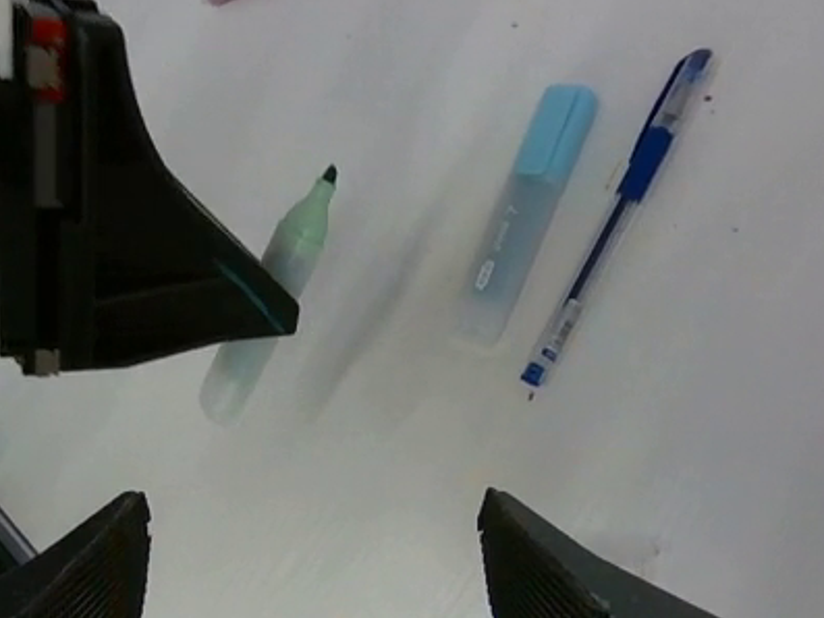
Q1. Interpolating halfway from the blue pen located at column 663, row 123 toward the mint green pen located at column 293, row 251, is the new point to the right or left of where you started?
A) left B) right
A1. A

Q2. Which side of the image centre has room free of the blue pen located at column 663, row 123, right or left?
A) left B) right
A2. A

